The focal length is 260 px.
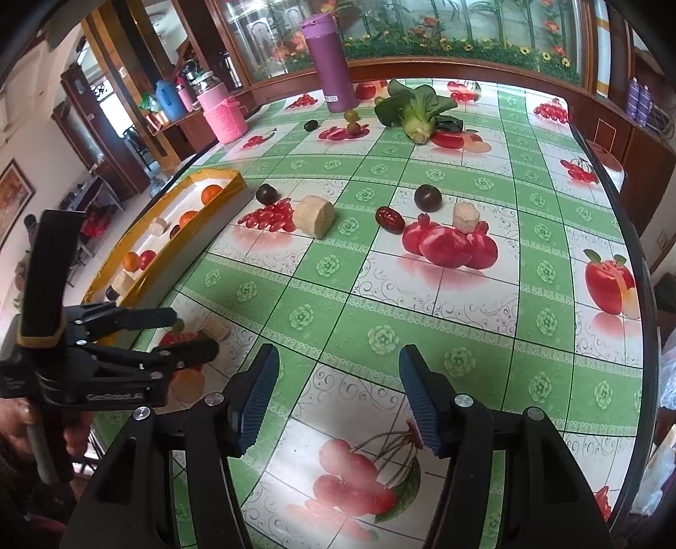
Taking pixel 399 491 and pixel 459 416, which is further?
pixel 399 491

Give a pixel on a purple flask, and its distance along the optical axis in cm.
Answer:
(332, 63), 35.8 cm

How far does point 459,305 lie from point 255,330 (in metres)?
0.17

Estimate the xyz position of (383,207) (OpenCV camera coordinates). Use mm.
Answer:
(44, -68, 229)

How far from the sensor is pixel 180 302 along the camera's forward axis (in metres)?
0.26

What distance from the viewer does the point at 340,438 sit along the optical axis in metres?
0.15

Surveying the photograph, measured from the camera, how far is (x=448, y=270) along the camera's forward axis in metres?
0.20

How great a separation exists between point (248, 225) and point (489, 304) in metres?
0.27

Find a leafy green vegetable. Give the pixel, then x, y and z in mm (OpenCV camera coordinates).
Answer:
(416,112), at (113, -236, 293)

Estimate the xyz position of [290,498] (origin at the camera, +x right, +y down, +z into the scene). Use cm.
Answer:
(-3.1, 14.9, 13.0)

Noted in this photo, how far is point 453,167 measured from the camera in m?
0.27

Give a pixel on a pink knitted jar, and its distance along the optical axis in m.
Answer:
[224, 112], 0.443 m

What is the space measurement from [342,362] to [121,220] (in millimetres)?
3849

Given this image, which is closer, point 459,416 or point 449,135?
point 459,416

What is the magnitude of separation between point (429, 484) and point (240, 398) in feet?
0.43

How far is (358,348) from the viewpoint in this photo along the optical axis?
0.18 meters

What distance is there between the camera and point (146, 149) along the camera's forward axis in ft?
10.43

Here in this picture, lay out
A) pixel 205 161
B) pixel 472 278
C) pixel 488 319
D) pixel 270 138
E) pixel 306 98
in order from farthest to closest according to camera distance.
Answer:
pixel 306 98
pixel 205 161
pixel 270 138
pixel 472 278
pixel 488 319

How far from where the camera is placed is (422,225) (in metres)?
0.23

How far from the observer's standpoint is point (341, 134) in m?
0.38
